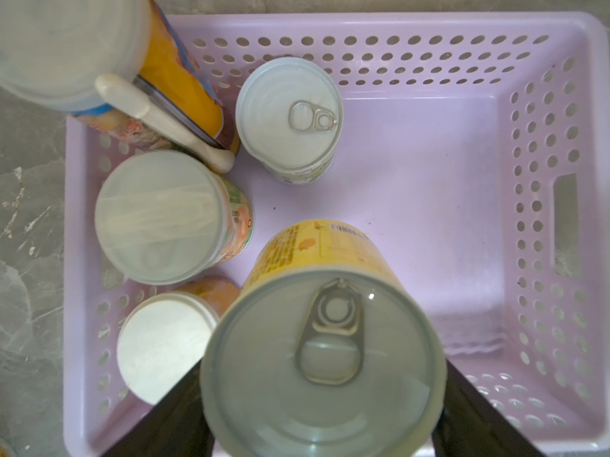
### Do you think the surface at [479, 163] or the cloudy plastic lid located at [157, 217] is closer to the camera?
The cloudy plastic lid located at [157, 217]

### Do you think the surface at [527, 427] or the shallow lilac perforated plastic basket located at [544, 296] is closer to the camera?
The surface at [527, 427]

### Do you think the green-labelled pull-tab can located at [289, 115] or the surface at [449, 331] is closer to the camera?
The green-labelled pull-tab can located at [289, 115]

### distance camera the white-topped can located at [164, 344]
Approximately 16.5 cm

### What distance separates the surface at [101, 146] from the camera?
Approximately 17.0 cm

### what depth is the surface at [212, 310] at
Approximately 17.1 cm

